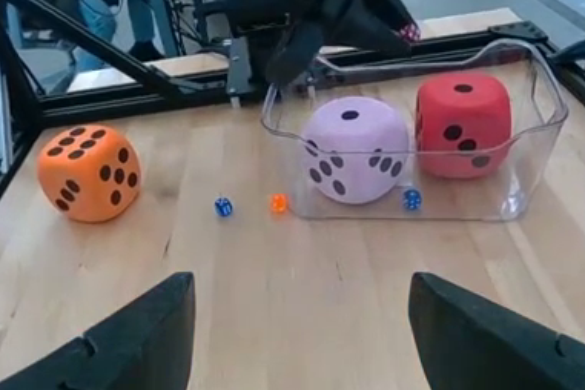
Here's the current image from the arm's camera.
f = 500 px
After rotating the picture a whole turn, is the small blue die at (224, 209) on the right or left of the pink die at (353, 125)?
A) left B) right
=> A
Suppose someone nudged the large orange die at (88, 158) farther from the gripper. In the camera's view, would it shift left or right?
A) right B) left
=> B
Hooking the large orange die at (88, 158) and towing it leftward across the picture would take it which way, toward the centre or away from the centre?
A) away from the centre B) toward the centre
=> A
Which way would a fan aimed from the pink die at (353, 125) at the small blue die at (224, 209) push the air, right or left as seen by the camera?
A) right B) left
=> B
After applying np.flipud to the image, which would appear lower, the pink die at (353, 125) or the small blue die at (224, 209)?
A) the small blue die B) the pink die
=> B
